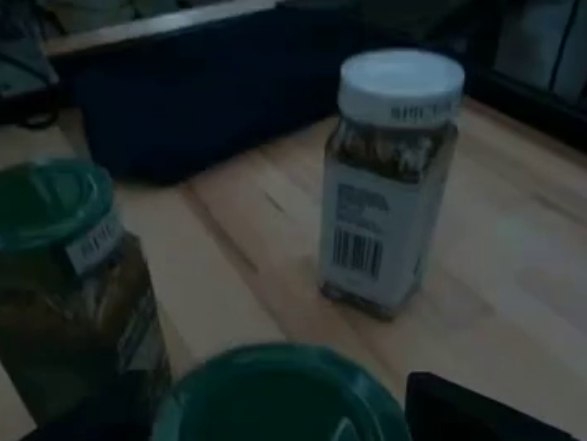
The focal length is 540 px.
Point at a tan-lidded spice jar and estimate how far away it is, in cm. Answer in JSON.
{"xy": [388, 150], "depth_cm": 19.9}
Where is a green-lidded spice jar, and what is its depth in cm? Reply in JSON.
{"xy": [63, 297], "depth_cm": 14.6}
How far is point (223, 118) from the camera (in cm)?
37.4
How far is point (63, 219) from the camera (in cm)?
14.0
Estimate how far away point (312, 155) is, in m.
0.369
